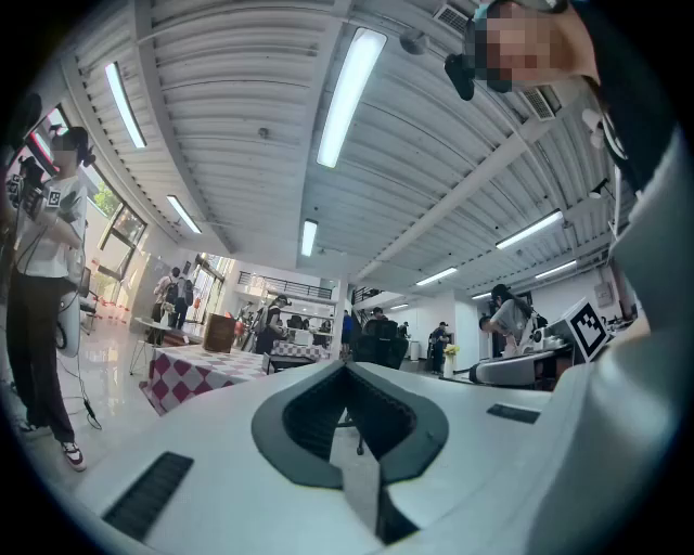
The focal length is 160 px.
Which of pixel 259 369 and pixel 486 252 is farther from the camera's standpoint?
pixel 486 252

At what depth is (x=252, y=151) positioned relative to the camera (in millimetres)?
1615

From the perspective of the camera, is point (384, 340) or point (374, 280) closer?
point (384, 340)

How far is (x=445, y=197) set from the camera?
2018 mm

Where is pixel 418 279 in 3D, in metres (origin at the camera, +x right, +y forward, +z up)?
(2.228, 4.923, -0.092)

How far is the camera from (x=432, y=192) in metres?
2.027

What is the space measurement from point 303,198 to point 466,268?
4.354 meters

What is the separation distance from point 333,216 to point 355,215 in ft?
1.269

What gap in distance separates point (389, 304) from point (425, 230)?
357.2 centimetres

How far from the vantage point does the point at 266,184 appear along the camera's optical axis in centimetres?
215.5

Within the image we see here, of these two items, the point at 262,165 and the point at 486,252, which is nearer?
the point at 262,165

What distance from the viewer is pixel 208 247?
390.2 cm

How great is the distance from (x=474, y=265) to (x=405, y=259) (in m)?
1.943

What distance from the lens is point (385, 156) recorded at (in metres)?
1.651

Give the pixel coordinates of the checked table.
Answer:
(201, 363)

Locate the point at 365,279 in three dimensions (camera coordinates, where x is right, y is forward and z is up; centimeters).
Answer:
(58.3, 510.4, -9.2)

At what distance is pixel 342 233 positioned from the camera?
3242 mm

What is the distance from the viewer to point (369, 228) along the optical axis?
9.784ft
